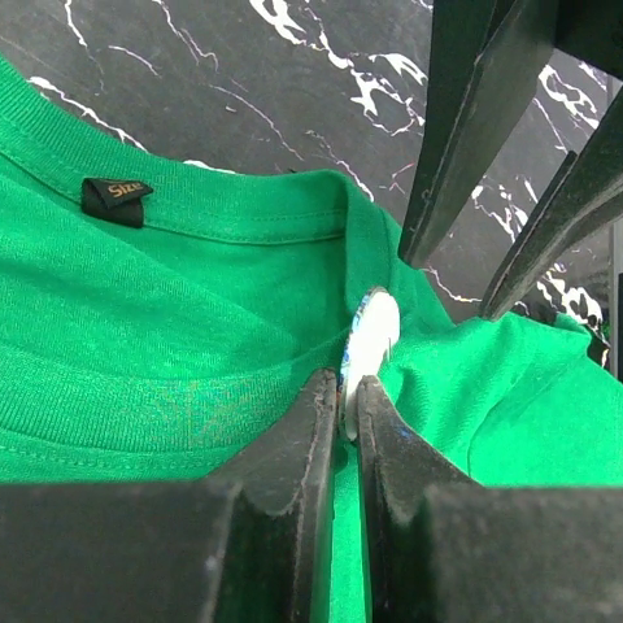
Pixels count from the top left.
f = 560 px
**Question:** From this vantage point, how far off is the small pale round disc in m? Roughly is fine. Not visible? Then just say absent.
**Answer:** about 0.15 m

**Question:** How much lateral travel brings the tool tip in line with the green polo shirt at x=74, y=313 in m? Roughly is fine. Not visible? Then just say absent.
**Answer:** left 0.07 m

